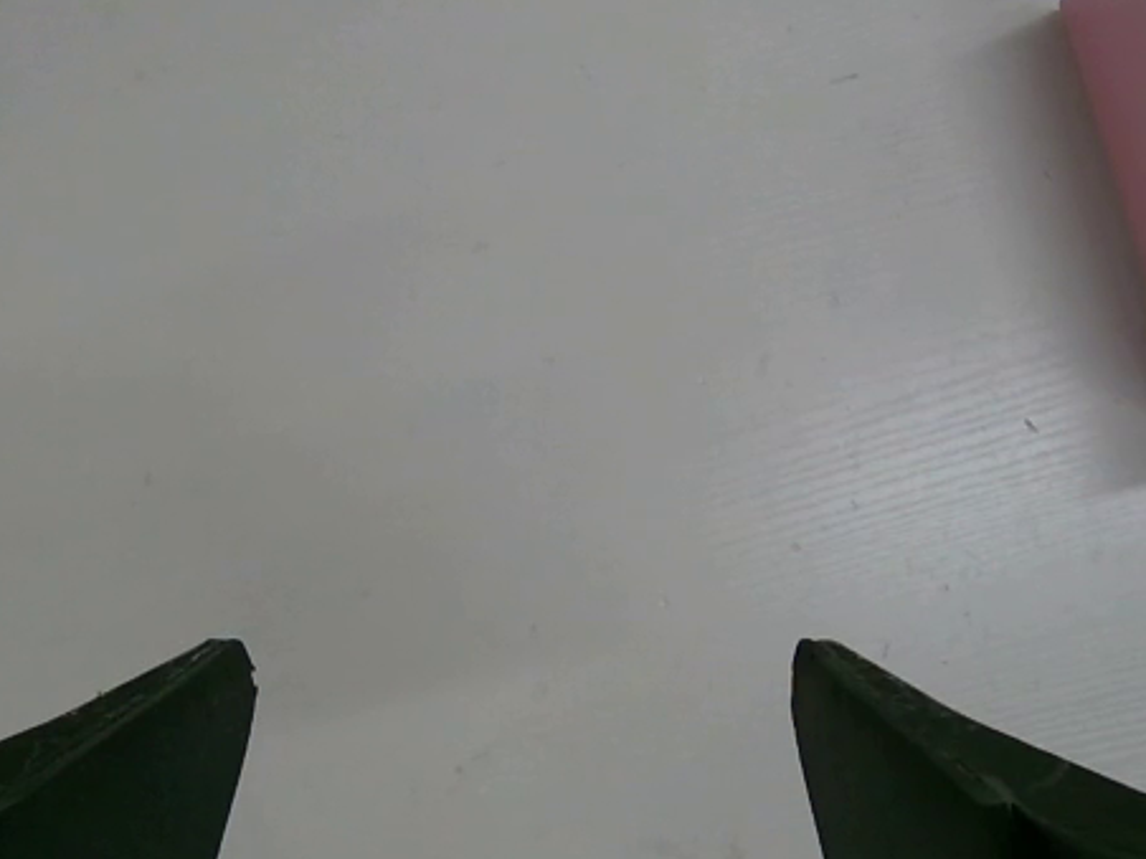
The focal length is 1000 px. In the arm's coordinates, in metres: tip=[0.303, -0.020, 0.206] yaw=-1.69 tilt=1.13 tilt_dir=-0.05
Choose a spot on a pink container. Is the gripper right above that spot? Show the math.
Pink container: pixel (1139, 1)
Where the gripper would land: (622, 733)
Error right in the picture ≈ 0.173 m
Error up in the picture ≈ 0.218 m
Picture right, in the arm's axes = (cos(yaw), sin(yaw)) = (cos(-1.69), sin(-1.69)) = (-0.119, -0.993)
Picture up, in the arm's axes = (-sin(yaw), cos(yaw)) = (0.993, -0.119)
Move = error right × picture right + error up × picture up = 0.173 × (-0.119, -0.993) + 0.218 × (0.993, -0.119) = (0.196, -0.198) m
Goal = tip + move = (0.303, -0.020) + (0.196, -0.198) = (0.499, -0.218) m
Distance to move = √(0.196² + (-0.198)²) = 0.279 m
Lined up (within 0.02 m)? 0.279 ≥ 0.02, so no
